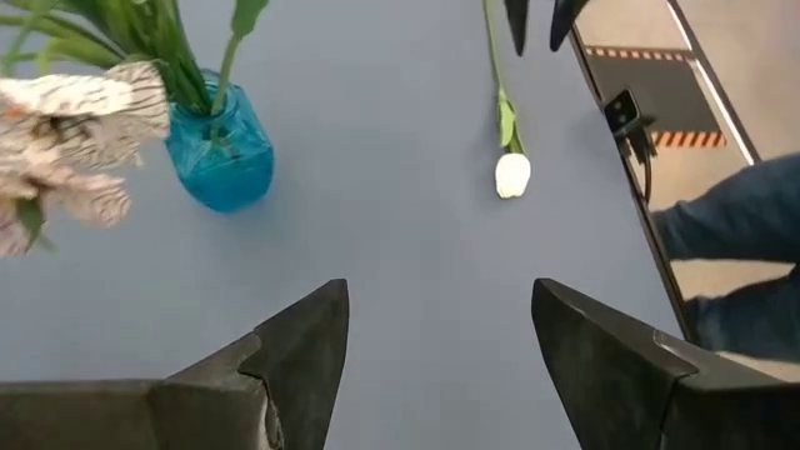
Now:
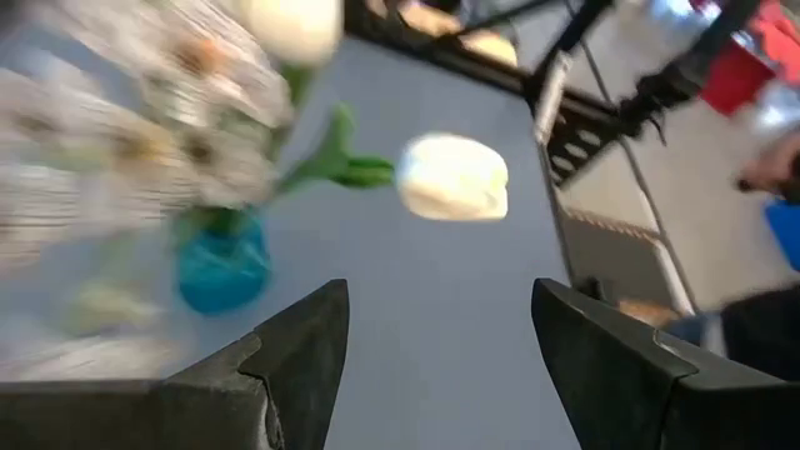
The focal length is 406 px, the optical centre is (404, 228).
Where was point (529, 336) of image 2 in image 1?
[561, 169]
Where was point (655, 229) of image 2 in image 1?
[688, 48]
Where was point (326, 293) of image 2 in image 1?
on the gripper
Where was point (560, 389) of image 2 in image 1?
on the gripper
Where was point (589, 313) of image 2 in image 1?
on the gripper
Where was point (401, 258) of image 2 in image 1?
[410, 117]
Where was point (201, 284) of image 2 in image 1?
[205, 175]
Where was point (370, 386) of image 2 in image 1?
[407, 247]
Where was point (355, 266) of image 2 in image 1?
[364, 136]
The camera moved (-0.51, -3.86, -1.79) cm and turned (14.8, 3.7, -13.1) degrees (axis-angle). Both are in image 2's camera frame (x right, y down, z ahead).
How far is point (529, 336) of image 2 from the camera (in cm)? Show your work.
Match in image 1: (561, 169)
Lens distortion: small
Corrected for the turn = (561, 169) rotated by (-14.8, -3.7, 13.1) degrees = (530, 307)
Disparity in y = 307 − 336 = -29 px
Pixels from centre = 307 − 228 = 79 px
Depth = (focal length × move down − pixels from centre × move ahead) / disparity = (406 × (-3.86) − 79 × (-1.79)) / (-29) = (-1567.16 − (-141.41)) / (-29) = -1425.75 / (-29) = 49.2 cm
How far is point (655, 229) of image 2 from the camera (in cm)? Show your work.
Match in image 1: (688, 48)
Lens distortion: small
Corrected for the turn = (688, 48) rotated by (-14.8, -3.7, 13.1) degrees = (655, 225)
Disparity in y = 225 − 229 = -4 px, too small to triangulate
Depth by eye ≈ 234.0 cm
